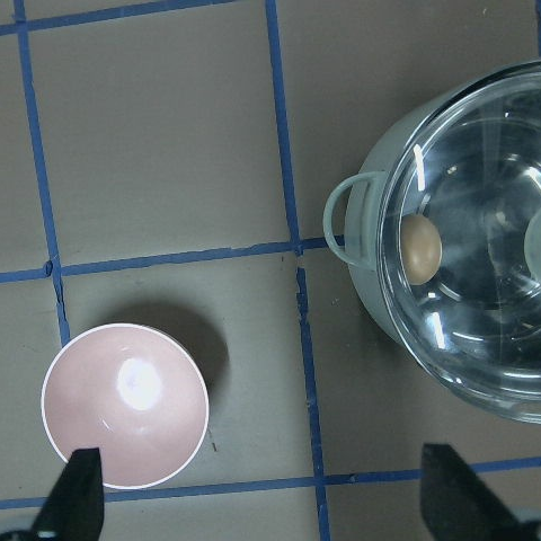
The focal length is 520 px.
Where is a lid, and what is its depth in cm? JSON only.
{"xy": [476, 241], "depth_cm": 46.3}
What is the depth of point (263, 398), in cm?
52.3
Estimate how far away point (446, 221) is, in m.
0.46
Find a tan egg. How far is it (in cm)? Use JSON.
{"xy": [420, 241], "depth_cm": 42.2}
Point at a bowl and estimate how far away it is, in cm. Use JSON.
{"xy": [122, 391], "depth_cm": 52.2}
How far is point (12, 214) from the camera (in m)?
0.52
